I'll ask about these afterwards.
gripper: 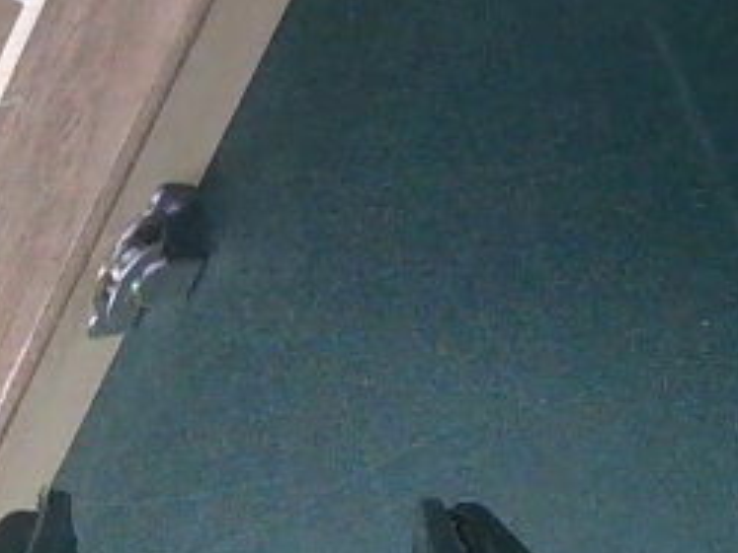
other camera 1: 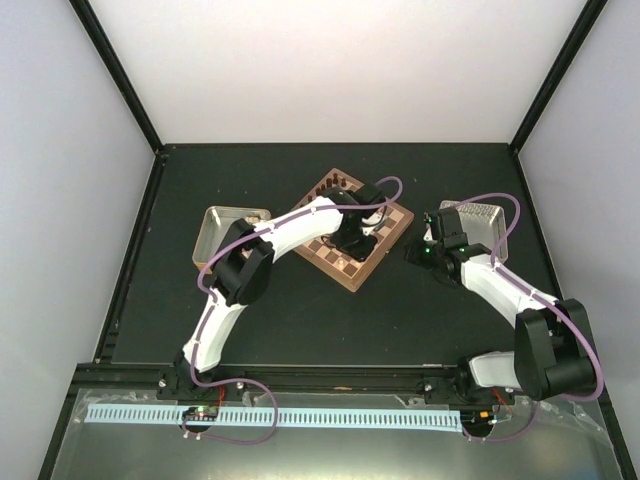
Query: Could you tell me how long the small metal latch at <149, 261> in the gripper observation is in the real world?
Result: Somewhere around 1.0 inches.
